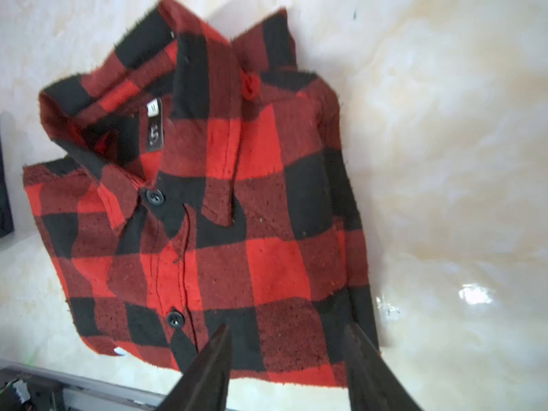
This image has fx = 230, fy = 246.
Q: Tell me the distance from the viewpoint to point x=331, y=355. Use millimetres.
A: ~133 mm
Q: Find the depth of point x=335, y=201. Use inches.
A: ~5.2 in
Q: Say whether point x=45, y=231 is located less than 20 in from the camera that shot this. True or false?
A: true
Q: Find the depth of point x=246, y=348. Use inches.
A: ~5.6 in
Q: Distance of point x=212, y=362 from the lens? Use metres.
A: ~0.076 m
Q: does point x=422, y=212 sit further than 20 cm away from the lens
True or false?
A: false
